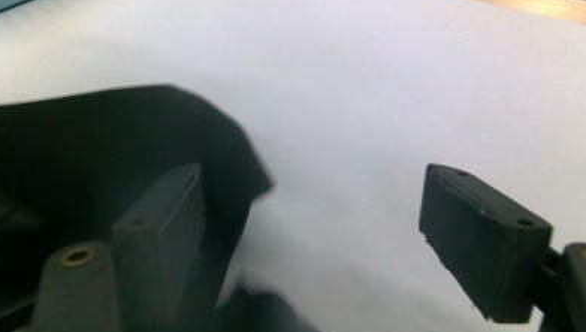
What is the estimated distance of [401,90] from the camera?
0.681ft

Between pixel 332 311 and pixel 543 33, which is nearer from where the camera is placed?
pixel 332 311

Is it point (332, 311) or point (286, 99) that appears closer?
point (332, 311)

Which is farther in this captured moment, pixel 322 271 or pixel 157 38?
pixel 157 38

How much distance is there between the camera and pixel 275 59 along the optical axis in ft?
0.758

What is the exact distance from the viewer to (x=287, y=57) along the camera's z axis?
0.760 ft

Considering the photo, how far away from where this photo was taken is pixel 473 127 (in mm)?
186

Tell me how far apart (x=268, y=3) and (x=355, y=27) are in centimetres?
8.3

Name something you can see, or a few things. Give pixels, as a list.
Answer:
- cloth (79,150)

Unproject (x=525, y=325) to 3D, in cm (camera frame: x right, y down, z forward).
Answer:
(7.5, 5.1, 10.7)

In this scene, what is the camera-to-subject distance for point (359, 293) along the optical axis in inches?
5.12

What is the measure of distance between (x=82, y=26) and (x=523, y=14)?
364 mm

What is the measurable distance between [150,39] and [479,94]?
239mm

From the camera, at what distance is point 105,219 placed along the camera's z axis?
0.140m

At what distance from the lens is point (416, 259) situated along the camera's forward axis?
0.139 metres

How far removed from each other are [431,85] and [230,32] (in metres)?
0.155

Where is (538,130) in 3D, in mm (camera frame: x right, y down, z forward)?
(138, -20, 185)

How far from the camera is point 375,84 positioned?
0.211 meters
